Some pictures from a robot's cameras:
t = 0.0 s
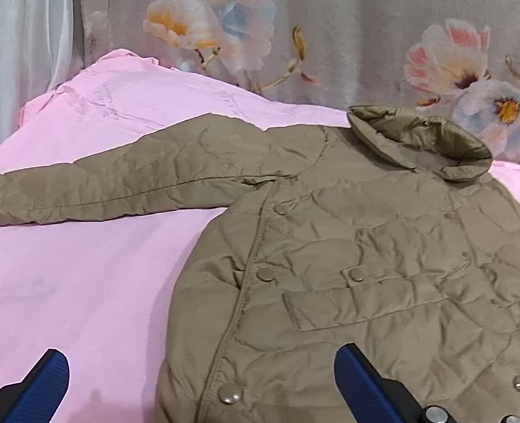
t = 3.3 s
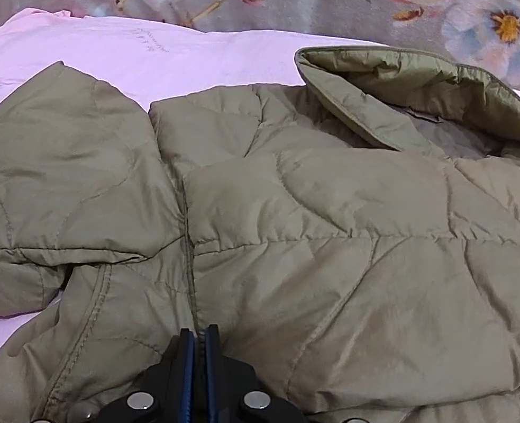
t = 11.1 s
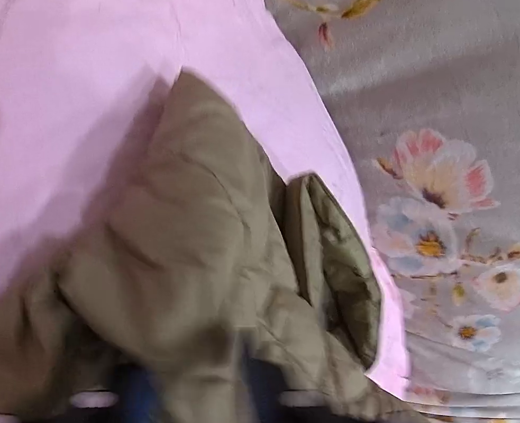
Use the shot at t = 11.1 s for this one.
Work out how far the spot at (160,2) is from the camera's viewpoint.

approximately 22.0 cm

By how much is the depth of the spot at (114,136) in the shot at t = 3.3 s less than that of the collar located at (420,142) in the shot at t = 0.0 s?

34.3 cm

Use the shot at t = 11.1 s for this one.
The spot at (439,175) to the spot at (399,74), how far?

approximately 18.8 cm

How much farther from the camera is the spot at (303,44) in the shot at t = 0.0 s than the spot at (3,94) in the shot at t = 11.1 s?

46.3 cm

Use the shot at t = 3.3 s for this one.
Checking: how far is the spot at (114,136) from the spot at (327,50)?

approximately 18.1 cm

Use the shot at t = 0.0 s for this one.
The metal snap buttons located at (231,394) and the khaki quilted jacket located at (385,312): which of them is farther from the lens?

the khaki quilted jacket

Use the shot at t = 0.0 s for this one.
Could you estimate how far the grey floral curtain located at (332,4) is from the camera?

approximately 50.8 cm

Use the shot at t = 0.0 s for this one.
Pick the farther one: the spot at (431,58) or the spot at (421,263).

the spot at (431,58)

